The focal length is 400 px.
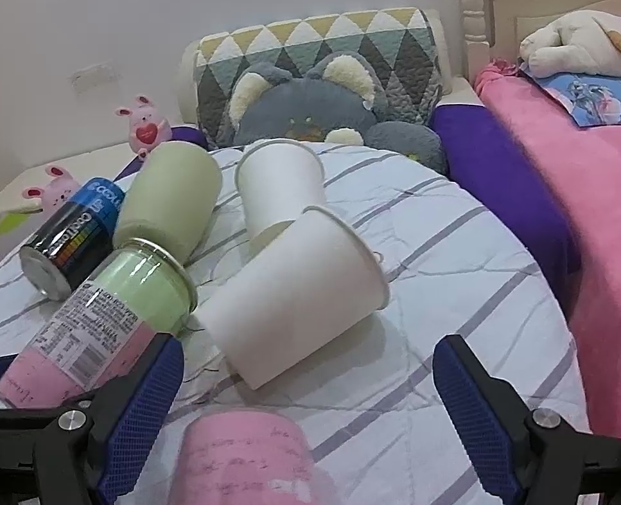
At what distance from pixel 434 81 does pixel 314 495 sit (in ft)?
3.199

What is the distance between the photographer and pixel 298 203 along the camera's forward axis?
25.6cm

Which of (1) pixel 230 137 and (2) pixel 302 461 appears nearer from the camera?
(2) pixel 302 461

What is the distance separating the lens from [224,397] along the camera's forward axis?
0.206m

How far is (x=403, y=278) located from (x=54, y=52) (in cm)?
153.7

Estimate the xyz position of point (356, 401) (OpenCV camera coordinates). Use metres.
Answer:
(0.023, 0.076, 0.190)

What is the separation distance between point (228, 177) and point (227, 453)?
32.9cm

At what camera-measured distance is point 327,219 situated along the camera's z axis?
20.1 cm

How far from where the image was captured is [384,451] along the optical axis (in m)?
0.165

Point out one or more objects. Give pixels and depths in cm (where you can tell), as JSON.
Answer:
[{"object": "clear pink cup", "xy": [250, 498]}, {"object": "patterned pillow", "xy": [292, 45], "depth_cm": 94.1}]

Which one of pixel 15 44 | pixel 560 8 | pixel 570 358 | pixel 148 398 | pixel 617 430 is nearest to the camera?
pixel 148 398

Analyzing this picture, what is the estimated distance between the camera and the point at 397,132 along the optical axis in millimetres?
812

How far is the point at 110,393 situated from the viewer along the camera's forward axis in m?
0.084

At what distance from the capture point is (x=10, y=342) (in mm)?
260

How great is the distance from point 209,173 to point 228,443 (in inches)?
9.62

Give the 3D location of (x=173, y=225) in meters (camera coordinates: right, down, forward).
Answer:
(-0.100, -0.019, 0.279)

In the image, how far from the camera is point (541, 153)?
0.638 metres

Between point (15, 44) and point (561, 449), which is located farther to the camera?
point (15, 44)
